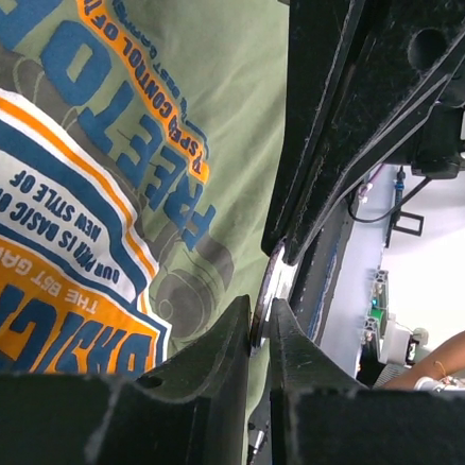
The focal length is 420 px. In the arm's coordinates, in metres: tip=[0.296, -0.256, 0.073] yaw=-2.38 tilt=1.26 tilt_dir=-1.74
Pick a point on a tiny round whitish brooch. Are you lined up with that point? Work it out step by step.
Tiny round whitish brooch: at (271, 281)
Going straight down, the gripper lands at: (133, 284)
Offset right in the picture ≈ -0.007 m, ignoring height (the point only appears right of the landing spot because of the viewpoint)
Offset up in the picture ≈ 0.013 m
Picture right, in the arm's axes = (cos(yaw), sin(yaw)) = (cos(-2.38), sin(-2.38)) = (-0.724, -0.690)
Picture up, in the arm's axes = (-sin(yaw), cos(yaw)) = (0.690, -0.724)
Move = offset right × picture right + offset up × picture up = -0.007 × (-0.724, -0.690) + 0.013 × (0.690, -0.724) = (0.014, -0.005) m
New position = tip + move = (0.296, -0.256) + (0.014, -0.005) = (0.310, -0.261) m
Distance to move = √(0.014² + (-0.005)²) = 0.015 m
Lined up (within 0.02 m)? 0.015 < 0.02, so yes
